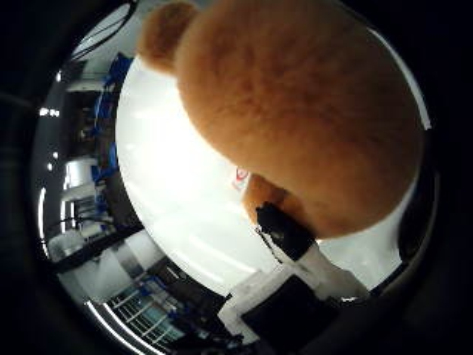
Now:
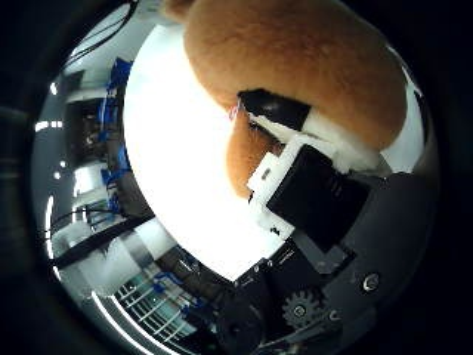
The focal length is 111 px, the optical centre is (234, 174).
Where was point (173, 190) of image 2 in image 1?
[163, 209]
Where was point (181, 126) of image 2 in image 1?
[172, 148]
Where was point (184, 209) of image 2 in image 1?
[174, 228]
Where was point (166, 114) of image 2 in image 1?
[157, 131]
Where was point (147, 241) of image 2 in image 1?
[136, 253]
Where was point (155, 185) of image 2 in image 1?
[145, 200]
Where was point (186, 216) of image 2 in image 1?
[176, 235]
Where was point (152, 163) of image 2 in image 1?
[142, 178]
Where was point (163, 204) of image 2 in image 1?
[152, 219]
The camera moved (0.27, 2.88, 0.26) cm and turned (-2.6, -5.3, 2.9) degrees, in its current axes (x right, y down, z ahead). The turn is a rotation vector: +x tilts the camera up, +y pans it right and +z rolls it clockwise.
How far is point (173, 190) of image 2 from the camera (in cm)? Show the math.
In image 1: (163, 209)
Lens distortion: too large to triangulate
Depth by eye ≈ 16.9 cm
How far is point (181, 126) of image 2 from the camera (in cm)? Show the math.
In image 1: (172, 148)
Lens distortion: too large to triangulate
Depth by eye ≈ 13.2 cm
